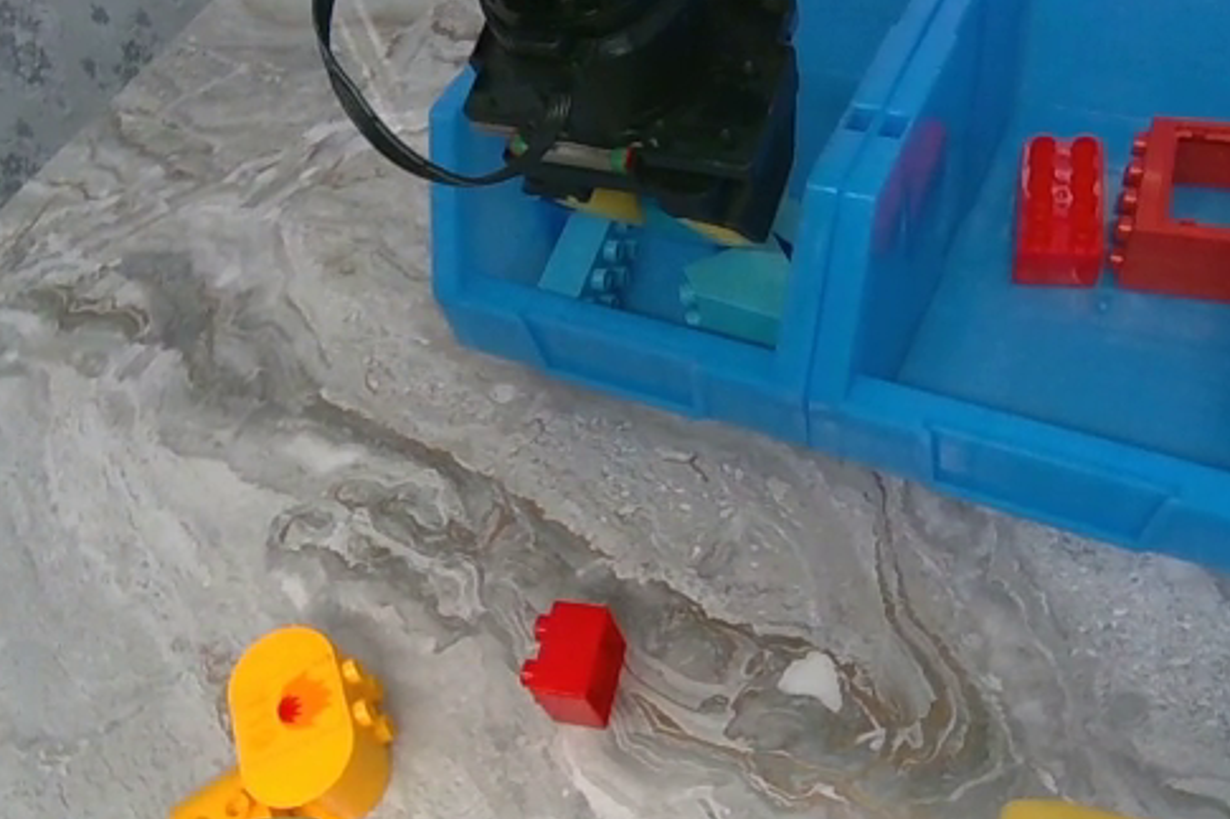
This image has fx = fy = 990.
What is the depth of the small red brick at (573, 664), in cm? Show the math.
Actual span ≈ 4.1 cm
Edge pixels: (558, 721), (590, 603)
Apparent span = √((590 - 558)² + (721 - 603)²) = 122 px
Distance = focal length · actual span / apparent span = 990 · 4.1 / 122 = 33.3 cm
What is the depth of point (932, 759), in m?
0.308
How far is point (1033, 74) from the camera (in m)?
0.430
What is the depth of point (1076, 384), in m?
0.368
